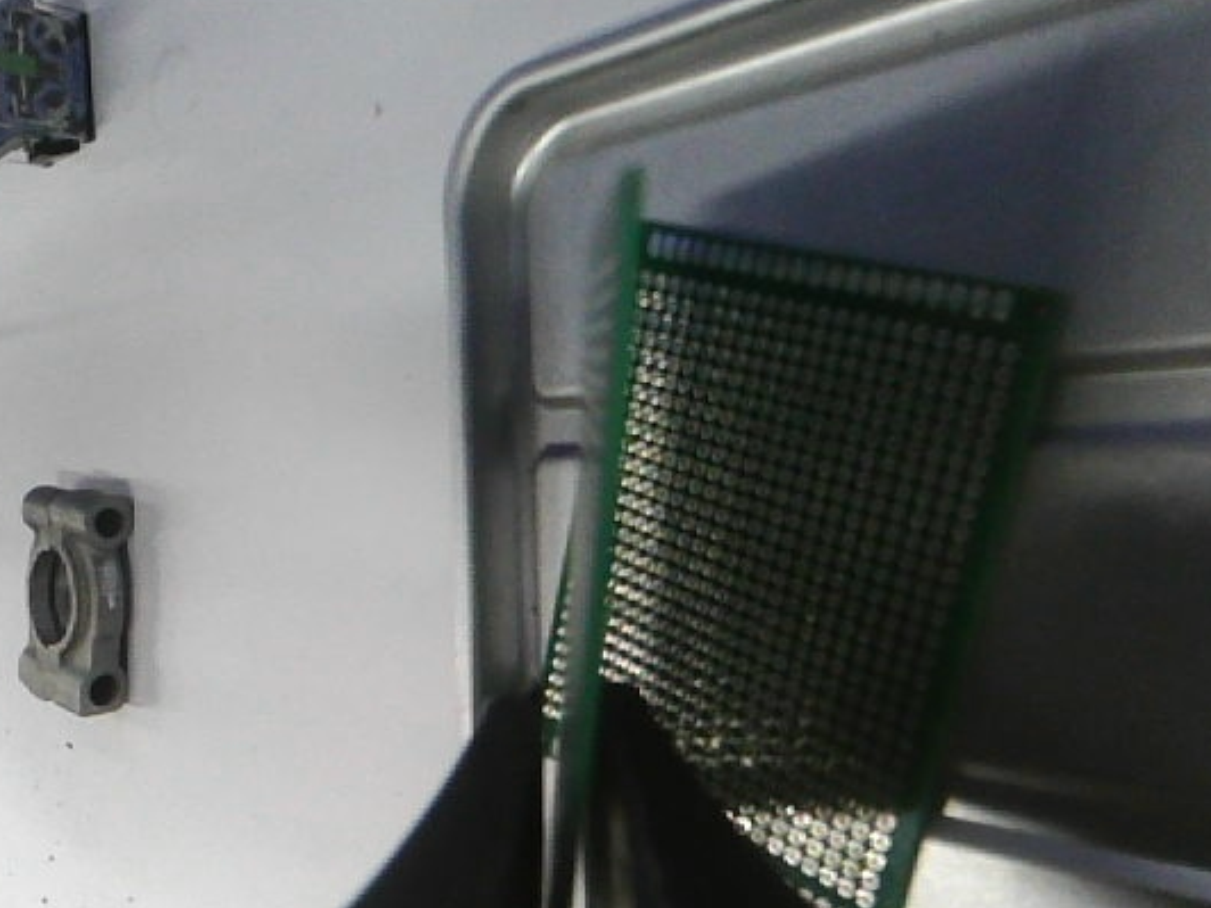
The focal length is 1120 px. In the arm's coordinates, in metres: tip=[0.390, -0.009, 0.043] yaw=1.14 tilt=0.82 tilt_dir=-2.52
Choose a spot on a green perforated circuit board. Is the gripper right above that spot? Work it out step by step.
Green perforated circuit board: at (822, 540)
Where the gripper would land: (772, 715)
Offset right in the image ≈ 0.008 m
Offset up in the image ≈ 0.023 m
Image right, in the arm's axes = (cos(yaw), sin(yaw)) = (cos(1.14), sin(1.14)) = (0.418, 0.909)
Image up, in the arm's axes = (-sin(yaw), cos(yaw)) = (-0.909, 0.418)
Move = offset right * image right + offset up * image up = 0.008 * (0.418, 0.909) + 0.023 * (-0.909, 0.418) = (-0.018, 0.017) m
New position = tip + move = (0.390, -0.009) + (-0.018, 0.017) = (0.372, 0.008) m
Length of the move = sqrt((-0.018)^2 + 0.017^2) = 0.025 m
Lined up (within 0.02 m)? 0.025 >= 0.02, so no
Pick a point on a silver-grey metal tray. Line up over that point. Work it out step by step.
Silver-grey metal tray: at (506, 290)
Where the gripper would land: (772, 715)
Offset right in the image ≈ -0.045 m
Offset up in the image ≈ 0.061 m
Image right, in the arm's axes = (cos(yaw), sin(yaw)) = (cos(1.14), sin(1.14)) = (0.418, 0.909)
Image up, in the arm's axes = (-sin(yaw), cos(yaw)) = (-0.909, 0.418)
Move = offset right * image right + offset up * image up = -0.045 * (0.418, 0.909) + 0.061 * (-0.909, 0.418) = (-0.074, -0.015) m
New position = tip + move = (0.390, -0.009) + (-0.074, -0.015) = (0.316, -0.024) m
Length of the move = sqrt((-0.074)^2 + (-0.015)^2) = 0.076 m
Lined up to begin with (within 0.02 m)? 0.076 >= 0.02, so no
